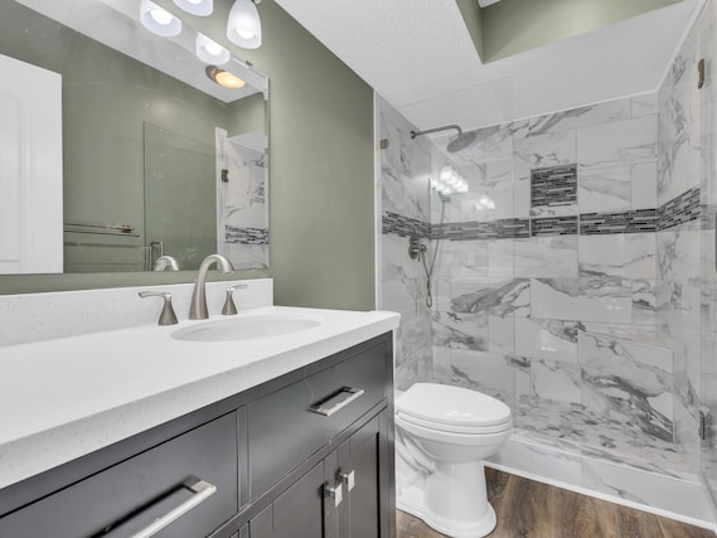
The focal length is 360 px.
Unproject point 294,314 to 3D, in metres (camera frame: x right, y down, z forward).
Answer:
(-0.22, 0.16, 1.24)

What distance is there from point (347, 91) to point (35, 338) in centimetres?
174

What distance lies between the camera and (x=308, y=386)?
0.77 meters

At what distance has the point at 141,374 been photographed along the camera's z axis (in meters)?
0.55

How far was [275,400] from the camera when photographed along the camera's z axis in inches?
26.8

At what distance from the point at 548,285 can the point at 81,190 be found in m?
2.70

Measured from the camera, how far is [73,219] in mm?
897

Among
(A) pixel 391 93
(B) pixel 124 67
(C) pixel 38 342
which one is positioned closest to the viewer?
(C) pixel 38 342

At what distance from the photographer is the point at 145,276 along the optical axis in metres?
1.06

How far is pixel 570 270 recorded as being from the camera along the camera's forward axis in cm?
253

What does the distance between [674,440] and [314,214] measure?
235 cm

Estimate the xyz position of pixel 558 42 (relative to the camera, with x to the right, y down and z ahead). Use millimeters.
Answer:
(978, -1107, 1748)

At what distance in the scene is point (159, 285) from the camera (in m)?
1.07

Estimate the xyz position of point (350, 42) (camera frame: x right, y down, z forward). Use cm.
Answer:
(-4, -108, 170)

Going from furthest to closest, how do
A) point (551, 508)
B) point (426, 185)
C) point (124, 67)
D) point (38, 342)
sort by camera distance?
point (426, 185), point (551, 508), point (124, 67), point (38, 342)

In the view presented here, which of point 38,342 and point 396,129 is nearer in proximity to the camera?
point 38,342

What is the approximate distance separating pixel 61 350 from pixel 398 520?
62.6 inches

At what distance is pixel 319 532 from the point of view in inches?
31.2

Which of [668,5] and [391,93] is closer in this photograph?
[668,5]

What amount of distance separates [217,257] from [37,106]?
0.54 m

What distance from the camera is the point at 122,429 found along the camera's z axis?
437 mm

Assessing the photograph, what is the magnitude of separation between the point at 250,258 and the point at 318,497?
0.88 metres

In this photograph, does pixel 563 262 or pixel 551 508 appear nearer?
pixel 551 508
